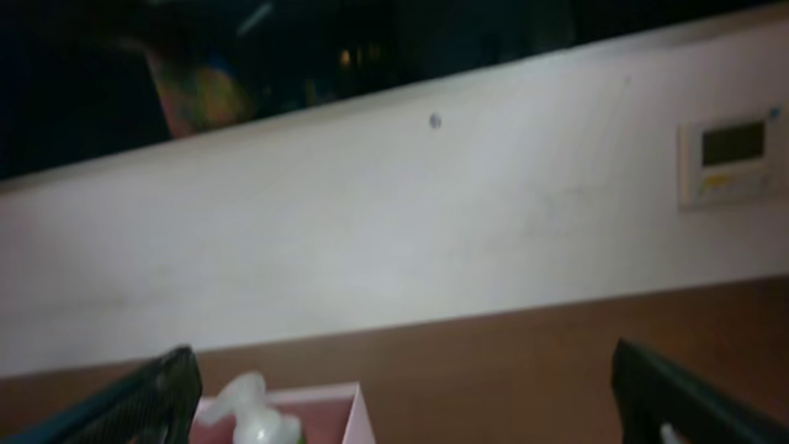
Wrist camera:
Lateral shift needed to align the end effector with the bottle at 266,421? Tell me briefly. Something like 0.105 metres to the left.
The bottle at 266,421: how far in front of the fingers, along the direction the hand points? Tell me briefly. 0.161 metres ahead.
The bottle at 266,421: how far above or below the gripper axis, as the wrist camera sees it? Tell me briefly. 0.220 metres down relative to the gripper axis.
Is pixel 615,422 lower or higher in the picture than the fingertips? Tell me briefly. Pixel 615,422 is lower in the picture.
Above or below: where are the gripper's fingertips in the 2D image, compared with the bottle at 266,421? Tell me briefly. In the 2D image, the gripper's fingertips are above the bottle at 266,421.
